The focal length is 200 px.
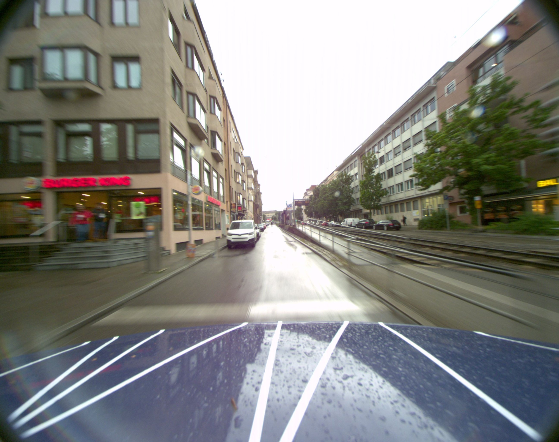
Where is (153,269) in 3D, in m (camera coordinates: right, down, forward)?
(-3.88, 1.40, 5.97)

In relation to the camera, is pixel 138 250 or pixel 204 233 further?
pixel 204 233

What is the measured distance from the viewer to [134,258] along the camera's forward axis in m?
8.11

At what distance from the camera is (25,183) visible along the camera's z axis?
30.5ft

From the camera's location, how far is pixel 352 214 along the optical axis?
176 feet

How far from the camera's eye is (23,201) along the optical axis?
11590 mm

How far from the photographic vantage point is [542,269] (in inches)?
237

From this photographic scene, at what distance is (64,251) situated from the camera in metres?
7.73

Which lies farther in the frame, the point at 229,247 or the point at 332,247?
the point at 229,247

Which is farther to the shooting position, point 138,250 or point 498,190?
point 498,190

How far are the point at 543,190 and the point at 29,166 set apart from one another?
3216 cm

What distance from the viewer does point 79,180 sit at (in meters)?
9.42

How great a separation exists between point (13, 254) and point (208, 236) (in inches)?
364

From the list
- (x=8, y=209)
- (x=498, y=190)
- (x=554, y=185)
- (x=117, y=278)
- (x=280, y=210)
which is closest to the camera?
(x=117, y=278)

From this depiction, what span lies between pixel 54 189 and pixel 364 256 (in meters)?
14.6

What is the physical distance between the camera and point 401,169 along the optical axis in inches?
1254

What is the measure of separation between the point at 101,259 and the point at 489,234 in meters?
24.5

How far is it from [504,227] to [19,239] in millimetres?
29816

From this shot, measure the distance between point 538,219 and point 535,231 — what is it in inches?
30.3

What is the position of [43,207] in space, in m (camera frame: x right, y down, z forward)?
(-11.94, -0.81, 9.86)

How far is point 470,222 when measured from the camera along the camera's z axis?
21.6 metres

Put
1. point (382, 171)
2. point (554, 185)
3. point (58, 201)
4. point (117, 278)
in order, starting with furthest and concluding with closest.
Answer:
point (382, 171)
point (554, 185)
point (58, 201)
point (117, 278)

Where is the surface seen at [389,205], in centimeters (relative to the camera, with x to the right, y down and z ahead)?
(2006, -330, 3617)
